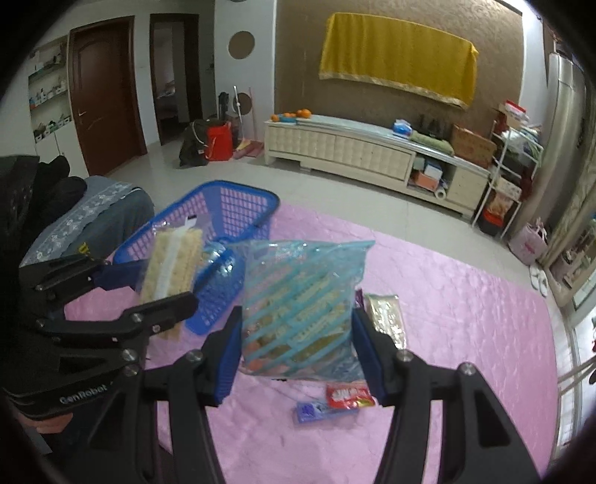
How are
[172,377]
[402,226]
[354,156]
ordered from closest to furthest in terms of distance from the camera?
[172,377] → [402,226] → [354,156]

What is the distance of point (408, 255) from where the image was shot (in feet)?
1.547

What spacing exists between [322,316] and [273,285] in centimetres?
2.9

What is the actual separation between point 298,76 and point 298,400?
2116 millimetres

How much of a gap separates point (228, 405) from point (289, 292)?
0.256m

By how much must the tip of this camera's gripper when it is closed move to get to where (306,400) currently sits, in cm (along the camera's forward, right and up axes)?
(13.8, 1.1, -16.5)

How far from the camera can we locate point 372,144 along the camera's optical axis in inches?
54.13

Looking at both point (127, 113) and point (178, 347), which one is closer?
point (178, 347)

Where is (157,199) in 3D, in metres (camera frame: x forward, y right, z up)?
(1.475, -1.075, 0.412)

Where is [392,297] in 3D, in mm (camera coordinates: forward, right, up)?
(386, 171, -81)

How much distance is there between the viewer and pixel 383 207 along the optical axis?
1.420 meters

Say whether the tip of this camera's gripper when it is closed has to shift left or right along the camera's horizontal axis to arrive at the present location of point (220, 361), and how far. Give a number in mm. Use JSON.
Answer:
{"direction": "left", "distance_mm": 31}

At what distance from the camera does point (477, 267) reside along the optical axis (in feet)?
3.501

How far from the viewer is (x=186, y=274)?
0.148 metres

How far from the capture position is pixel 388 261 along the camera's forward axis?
0.459 metres

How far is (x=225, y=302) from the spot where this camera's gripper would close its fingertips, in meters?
0.258

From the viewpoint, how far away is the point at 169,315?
11.9 cm

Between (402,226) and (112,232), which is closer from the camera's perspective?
(112,232)

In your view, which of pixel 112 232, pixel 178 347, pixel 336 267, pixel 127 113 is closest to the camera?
pixel 336 267

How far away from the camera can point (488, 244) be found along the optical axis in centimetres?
120.9

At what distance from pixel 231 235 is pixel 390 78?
5.388 feet

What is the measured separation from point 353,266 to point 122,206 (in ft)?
2.909

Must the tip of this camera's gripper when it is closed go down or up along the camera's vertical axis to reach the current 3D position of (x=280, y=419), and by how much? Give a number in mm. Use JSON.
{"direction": "down", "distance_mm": 185}

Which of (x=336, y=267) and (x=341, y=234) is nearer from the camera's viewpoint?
(x=336, y=267)

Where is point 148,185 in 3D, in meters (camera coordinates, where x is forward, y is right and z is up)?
(1.646, -1.334, 0.601)

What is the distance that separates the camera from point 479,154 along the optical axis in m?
1.094

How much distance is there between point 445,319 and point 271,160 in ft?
5.890
